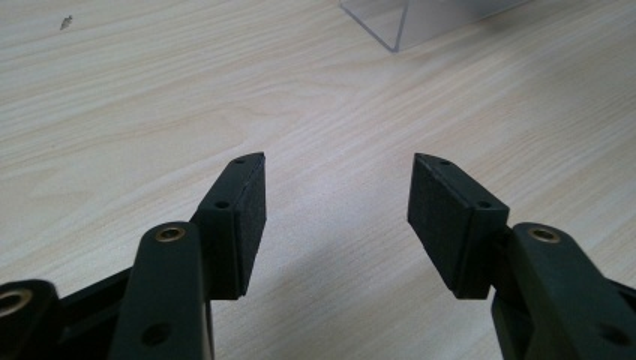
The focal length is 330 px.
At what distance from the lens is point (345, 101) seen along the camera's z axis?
0.589 feet

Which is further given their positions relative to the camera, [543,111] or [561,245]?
[543,111]

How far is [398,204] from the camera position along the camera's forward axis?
0.146 meters

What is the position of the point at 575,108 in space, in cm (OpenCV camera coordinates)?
(14.4, -4.0, 18.1)

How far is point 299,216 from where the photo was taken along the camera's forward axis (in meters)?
0.141

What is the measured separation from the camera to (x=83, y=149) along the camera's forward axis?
0.519 feet

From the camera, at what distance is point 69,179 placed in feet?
0.488

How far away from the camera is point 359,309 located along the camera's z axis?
0.121 metres

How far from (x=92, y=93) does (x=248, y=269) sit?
0.519 feet

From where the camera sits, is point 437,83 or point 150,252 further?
point 437,83

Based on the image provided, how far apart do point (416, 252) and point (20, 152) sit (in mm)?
191

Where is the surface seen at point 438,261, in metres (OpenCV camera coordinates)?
(0.033, 0.022, 0.089)

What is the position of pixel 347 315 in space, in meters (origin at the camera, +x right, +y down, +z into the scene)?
(0.011, 0.050, 0.120)

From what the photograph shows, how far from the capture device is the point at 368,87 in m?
0.186

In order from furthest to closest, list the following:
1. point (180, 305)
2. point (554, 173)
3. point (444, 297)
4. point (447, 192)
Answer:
point (554, 173), point (444, 297), point (447, 192), point (180, 305)

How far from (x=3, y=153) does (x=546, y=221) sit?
0.254 metres

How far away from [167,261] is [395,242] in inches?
3.76

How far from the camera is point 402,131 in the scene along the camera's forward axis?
169 mm

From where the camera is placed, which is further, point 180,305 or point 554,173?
point 554,173

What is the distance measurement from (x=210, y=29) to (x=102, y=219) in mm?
139

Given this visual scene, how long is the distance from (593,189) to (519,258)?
0.124 metres

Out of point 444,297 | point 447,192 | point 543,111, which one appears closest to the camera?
point 447,192

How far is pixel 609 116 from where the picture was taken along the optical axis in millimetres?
178
